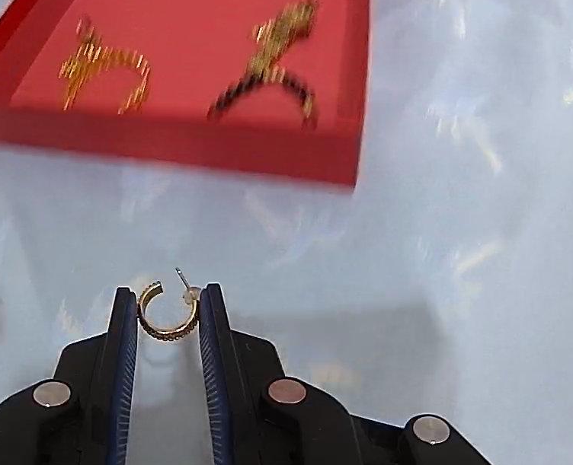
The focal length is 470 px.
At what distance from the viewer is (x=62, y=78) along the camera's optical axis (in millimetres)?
283

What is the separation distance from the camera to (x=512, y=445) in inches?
6.10

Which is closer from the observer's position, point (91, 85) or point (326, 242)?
point (326, 242)

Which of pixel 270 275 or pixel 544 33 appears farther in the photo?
pixel 544 33

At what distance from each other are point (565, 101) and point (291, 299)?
194 mm

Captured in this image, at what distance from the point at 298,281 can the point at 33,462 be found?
0.495ft

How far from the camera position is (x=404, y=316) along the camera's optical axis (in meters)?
0.19

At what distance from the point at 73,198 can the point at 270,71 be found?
13.3cm

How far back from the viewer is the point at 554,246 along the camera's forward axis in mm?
201

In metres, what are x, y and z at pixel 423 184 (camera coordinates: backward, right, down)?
(-0.228, 0.069, -0.022)

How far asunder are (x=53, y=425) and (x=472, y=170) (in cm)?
21.9

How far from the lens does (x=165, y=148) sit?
226 millimetres

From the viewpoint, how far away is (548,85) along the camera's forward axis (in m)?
0.24

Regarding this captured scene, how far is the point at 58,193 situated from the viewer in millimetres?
234

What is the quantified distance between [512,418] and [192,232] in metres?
0.17

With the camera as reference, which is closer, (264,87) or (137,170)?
(137,170)

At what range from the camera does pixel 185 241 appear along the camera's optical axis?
0.21 meters

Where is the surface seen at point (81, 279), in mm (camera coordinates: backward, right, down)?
(-202, -93, 23)

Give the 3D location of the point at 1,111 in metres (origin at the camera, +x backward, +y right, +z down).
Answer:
(-0.220, -0.156, -0.066)

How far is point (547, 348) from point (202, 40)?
26.5 cm

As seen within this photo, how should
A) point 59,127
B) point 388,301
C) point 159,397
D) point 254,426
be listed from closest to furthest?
1. point 254,426
2. point 159,397
3. point 388,301
4. point 59,127

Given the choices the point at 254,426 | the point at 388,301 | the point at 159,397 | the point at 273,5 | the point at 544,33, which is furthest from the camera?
the point at 273,5

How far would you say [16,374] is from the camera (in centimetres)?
17.0
